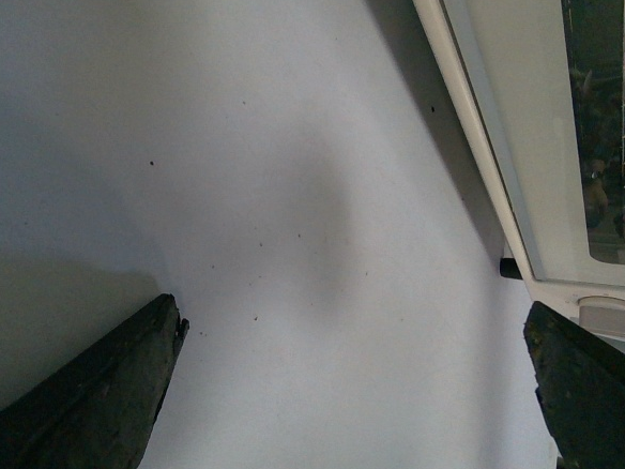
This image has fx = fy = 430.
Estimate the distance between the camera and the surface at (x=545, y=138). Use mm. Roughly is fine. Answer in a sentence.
I'd say 186 mm.

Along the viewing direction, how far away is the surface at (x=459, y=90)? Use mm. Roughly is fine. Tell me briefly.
171 mm, roughly.

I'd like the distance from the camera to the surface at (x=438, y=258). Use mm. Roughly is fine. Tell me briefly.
Estimated at 245 mm.

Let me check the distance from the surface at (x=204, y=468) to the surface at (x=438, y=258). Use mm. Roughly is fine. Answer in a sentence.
That's roughly 174 mm.

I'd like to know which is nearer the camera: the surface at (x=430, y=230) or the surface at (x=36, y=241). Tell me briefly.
The surface at (x=36, y=241), by the look of it.

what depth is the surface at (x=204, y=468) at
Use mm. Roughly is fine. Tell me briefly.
Close to 110 mm.

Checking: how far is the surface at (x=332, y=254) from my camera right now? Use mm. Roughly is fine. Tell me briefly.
157 mm or so.

